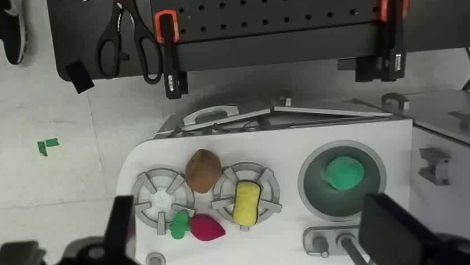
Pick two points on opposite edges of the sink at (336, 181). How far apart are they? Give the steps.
Real size ≈ 16.3 cm
Edges: (309, 210), (370, 148)
Size in pixels = sqrt((370 - 309)^2 + (210 - 148)^2) = 87 px
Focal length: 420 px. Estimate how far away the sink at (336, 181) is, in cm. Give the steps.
Distance from the camera = focal length * real size / size in pixels = 420 * 16.3 / 87 = 78.7 cm
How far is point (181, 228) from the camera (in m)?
0.825
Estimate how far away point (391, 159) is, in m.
0.786
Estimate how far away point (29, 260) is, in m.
0.106
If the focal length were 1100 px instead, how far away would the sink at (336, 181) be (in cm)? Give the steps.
Distance from the camera = focal length * real size / size in pixels = 1100 * 16.3 / 87 = 206.1 cm
